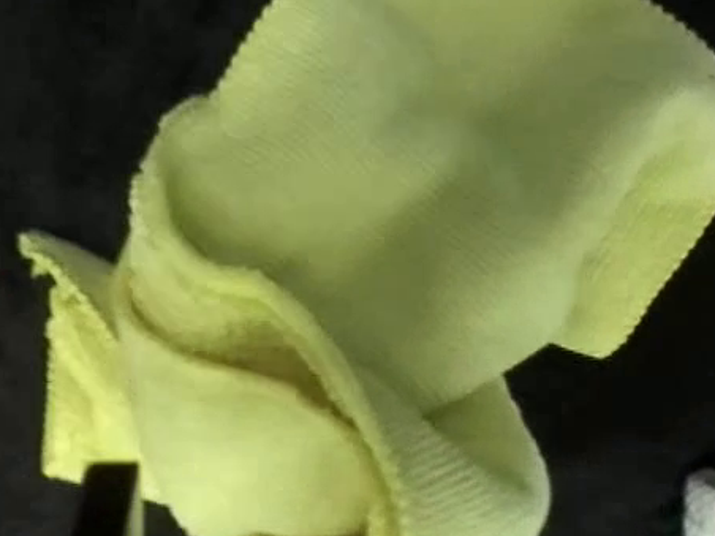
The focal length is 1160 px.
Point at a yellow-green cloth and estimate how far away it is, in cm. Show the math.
Pixel: (440, 163)
Edges: (198, 97), (543, 460)
Size in pixels = sqrt((543 - 198)^2 + (460 - 97)^2) = 501 px
Physical size: about 10.5 cm
Distance = focal length * physical size / size in pixels = 1160 * 10.5 / 501 = 24.3 cm
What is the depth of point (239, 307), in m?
0.208
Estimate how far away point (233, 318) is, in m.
0.210
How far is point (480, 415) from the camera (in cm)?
23.6
